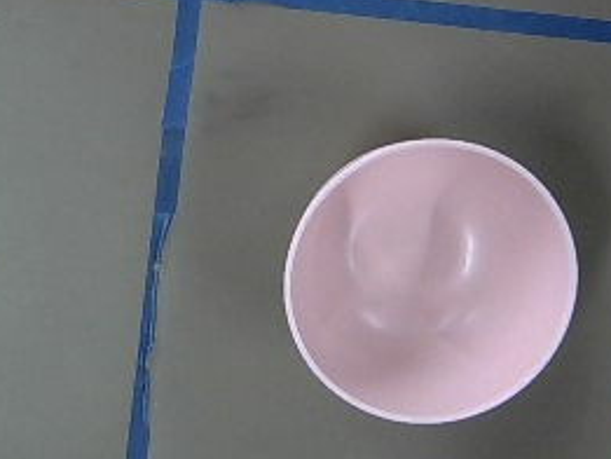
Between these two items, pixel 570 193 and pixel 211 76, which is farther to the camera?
pixel 570 193

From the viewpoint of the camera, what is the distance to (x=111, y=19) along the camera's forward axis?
457 mm

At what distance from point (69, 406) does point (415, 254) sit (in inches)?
6.82

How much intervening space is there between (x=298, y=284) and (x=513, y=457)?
151mm

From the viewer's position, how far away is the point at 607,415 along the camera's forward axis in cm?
53.1

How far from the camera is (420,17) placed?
1.544 feet

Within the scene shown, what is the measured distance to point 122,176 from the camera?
47.7 centimetres

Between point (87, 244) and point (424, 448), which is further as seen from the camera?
point (424, 448)

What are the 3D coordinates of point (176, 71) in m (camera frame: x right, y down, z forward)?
(-0.056, -0.069, 0.467)

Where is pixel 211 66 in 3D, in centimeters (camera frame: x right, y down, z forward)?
(-4.1, -7.1, 46.8)

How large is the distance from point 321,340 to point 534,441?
0.13 m

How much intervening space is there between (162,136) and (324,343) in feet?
0.37

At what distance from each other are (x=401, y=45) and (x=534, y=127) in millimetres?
72

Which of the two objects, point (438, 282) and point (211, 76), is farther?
point (438, 282)

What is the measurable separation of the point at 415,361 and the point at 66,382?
0.520ft

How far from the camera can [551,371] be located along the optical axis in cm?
52.2

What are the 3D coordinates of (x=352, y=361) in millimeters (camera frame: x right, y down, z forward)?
(20, 56, 473)

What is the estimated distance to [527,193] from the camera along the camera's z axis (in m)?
0.45

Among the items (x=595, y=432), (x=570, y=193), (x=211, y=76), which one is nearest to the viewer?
(x=211, y=76)

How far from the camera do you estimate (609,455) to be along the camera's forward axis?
0.54 m

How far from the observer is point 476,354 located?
48.4cm

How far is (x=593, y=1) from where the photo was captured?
476 mm

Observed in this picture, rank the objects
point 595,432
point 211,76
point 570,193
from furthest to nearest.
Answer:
point 595,432 → point 570,193 → point 211,76
